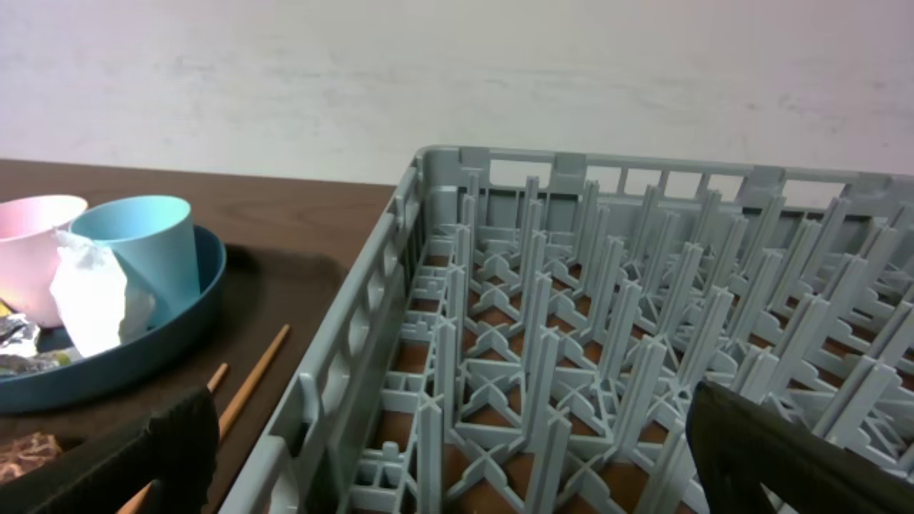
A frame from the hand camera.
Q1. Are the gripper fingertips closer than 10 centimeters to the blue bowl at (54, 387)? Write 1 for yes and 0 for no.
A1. 0

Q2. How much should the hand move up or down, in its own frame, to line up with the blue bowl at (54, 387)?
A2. 10.8 centimeters down

